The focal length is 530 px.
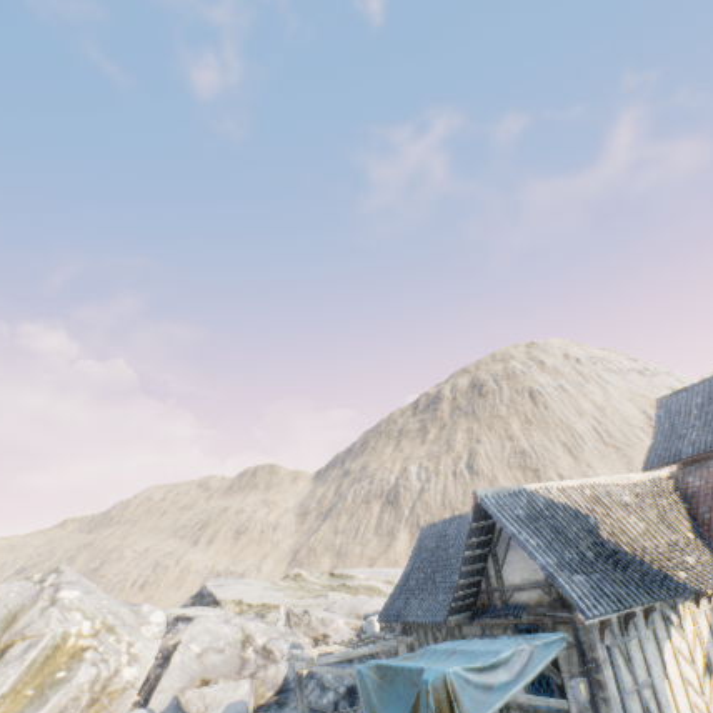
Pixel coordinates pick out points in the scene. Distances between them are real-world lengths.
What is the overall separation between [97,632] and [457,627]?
13.5 m

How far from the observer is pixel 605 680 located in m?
9.59

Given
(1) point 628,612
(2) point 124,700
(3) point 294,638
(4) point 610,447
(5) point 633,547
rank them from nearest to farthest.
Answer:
(1) point 628,612
(5) point 633,547
(2) point 124,700
(3) point 294,638
(4) point 610,447

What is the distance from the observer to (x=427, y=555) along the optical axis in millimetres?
18325

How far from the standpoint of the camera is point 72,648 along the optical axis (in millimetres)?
19054

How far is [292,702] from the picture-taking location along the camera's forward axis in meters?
18.5

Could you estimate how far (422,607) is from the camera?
1605cm

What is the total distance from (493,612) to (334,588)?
23.2m

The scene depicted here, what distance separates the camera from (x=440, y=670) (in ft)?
29.3

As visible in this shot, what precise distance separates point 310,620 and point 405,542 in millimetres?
50901

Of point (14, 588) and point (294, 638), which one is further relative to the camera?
point (294, 638)

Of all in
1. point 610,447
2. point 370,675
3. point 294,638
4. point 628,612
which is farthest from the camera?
point 610,447

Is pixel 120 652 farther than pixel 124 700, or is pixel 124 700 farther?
pixel 120 652

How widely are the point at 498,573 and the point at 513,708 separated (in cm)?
308

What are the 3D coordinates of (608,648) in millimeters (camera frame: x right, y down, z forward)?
(5116, 5934, 9853)

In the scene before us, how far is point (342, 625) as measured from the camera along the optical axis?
24.5 meters

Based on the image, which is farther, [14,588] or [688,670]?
[14,588]

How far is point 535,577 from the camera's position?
11.8m

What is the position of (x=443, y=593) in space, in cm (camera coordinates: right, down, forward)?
(274, 736, 1559)

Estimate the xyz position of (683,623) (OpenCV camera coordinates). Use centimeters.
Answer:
(740, 606, 1090)

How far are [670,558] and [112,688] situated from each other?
60.3ft

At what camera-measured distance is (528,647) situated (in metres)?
9.73

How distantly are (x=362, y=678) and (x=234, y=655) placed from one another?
1265cm
